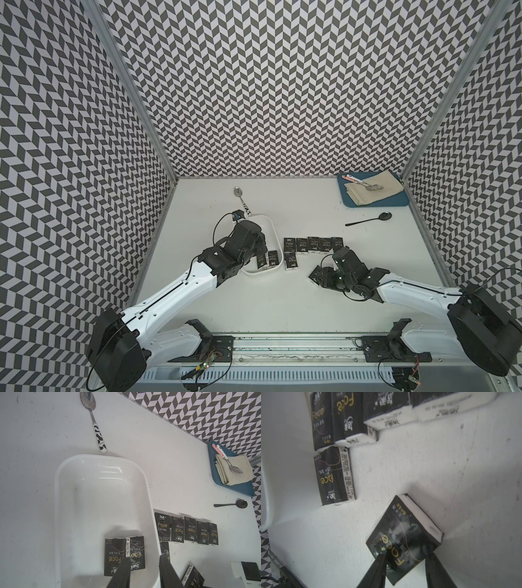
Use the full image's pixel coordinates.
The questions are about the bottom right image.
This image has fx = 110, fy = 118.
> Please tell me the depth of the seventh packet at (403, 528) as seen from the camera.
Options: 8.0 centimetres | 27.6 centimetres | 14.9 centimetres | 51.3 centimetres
8.0 centimetres
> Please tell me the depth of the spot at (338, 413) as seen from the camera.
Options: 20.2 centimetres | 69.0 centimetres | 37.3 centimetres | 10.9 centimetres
10.9 centimetres
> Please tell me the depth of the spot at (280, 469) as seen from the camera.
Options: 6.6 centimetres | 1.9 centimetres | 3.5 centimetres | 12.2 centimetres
12.2 centimetres
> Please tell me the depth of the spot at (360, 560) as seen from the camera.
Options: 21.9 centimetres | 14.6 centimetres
14.6 centimetres
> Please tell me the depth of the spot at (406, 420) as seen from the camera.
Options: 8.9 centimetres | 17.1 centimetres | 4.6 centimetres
8.9 centimetres
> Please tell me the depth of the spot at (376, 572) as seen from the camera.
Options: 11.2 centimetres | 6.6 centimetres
6.6 centimetres
